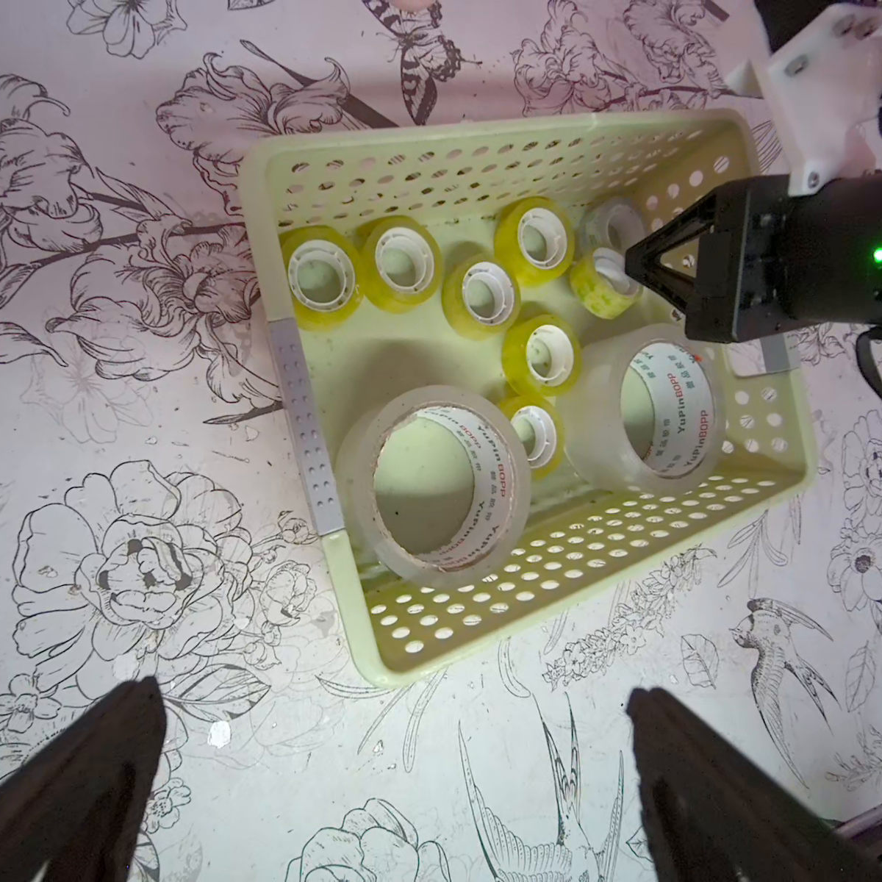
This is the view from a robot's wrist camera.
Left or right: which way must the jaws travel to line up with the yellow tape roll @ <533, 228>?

Right.

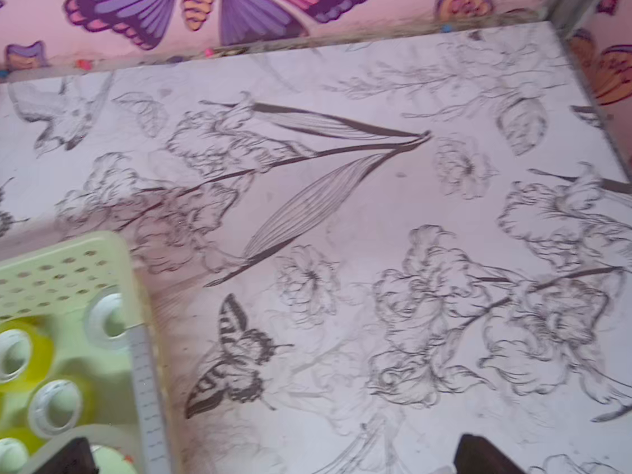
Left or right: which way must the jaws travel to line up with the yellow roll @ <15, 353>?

Left.

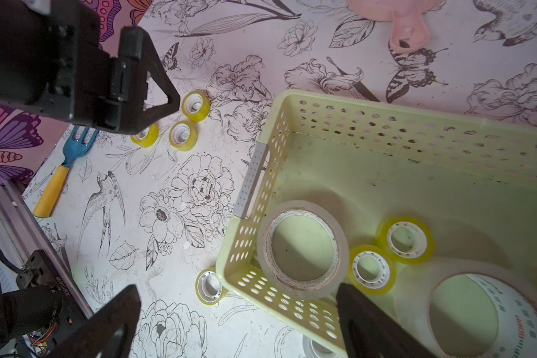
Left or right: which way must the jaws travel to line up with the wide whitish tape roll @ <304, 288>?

Right.

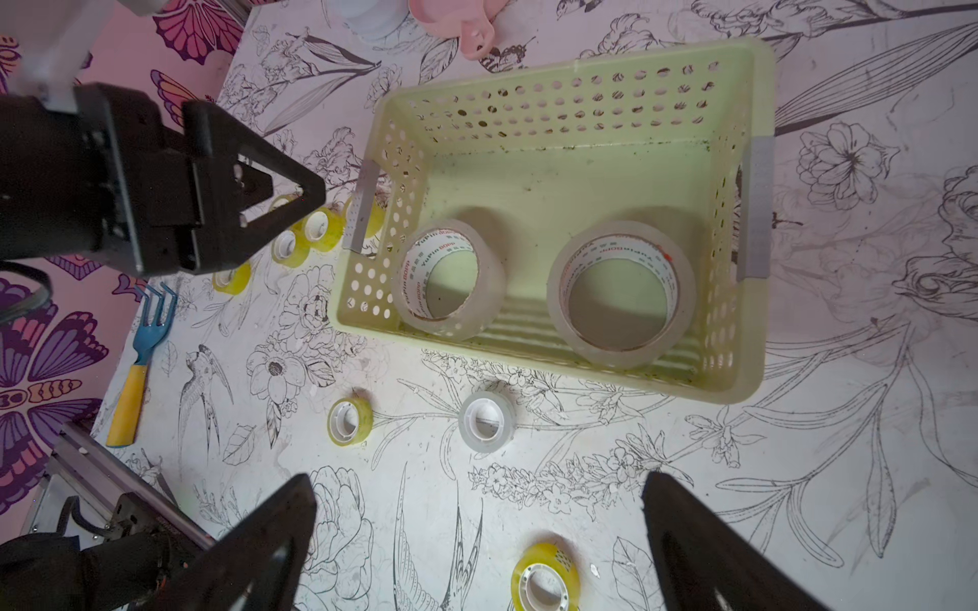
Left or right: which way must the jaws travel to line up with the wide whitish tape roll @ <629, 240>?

Right.

